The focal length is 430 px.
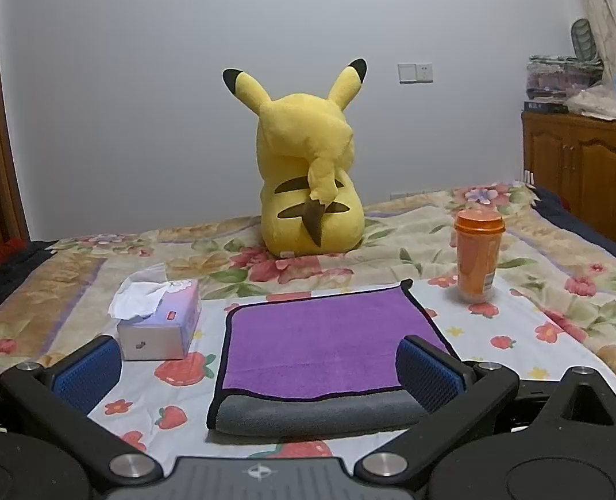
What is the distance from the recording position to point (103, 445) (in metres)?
0.063

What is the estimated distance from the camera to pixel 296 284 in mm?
803

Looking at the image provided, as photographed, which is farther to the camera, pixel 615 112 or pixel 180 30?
pixel 180 30

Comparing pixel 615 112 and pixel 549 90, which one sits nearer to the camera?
pixel 615 112

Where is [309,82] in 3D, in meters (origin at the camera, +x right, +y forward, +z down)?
(0.017, 1.792, -0.739)

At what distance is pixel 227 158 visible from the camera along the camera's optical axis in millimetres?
1852

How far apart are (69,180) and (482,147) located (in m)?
2.023

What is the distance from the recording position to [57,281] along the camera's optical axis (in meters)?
0.797

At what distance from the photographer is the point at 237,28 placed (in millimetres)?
1676

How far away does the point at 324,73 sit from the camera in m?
1.787

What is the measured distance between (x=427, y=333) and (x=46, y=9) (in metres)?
2.084

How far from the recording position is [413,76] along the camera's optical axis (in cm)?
182.9

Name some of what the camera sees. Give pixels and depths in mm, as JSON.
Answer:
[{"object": "bed", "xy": [590, 297], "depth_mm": 638}]

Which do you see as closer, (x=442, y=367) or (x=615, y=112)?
(x=442, y=367)

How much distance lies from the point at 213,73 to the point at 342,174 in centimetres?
107.4

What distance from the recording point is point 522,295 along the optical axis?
0.647m

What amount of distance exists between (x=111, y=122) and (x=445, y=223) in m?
1.494

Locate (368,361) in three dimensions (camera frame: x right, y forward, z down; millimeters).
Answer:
(76, 513, 138)
